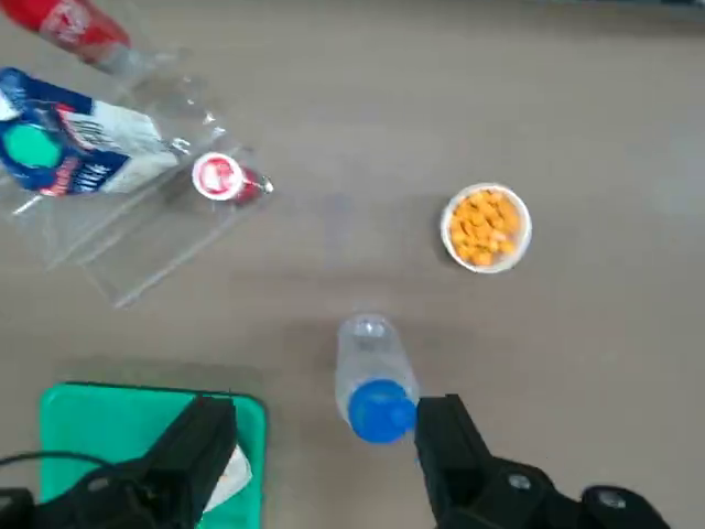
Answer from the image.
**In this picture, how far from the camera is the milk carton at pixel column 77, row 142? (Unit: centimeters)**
~35.9 cm

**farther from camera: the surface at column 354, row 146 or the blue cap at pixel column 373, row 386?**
the surface at column 354, row 146

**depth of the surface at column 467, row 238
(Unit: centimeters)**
~57.2 cm

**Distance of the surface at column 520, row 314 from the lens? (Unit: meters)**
~0.654 m

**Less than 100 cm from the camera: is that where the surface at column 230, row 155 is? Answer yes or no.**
yes

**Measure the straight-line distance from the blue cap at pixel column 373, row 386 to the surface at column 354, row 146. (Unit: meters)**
~0.353 m

